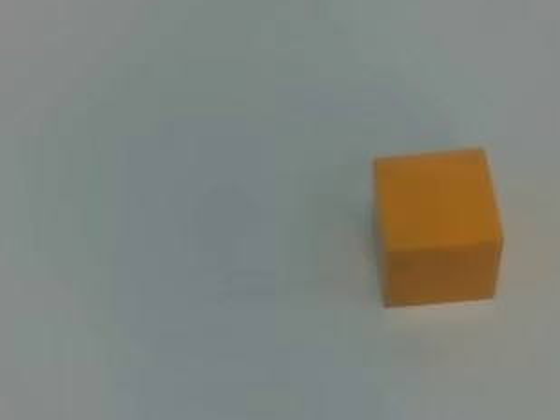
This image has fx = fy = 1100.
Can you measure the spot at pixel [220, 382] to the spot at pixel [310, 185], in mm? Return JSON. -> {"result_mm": 89}
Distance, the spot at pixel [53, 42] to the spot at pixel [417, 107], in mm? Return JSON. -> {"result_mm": 159}
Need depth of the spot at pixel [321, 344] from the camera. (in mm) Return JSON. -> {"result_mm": 380}
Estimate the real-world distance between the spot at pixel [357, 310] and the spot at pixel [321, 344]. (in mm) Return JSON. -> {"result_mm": 19}
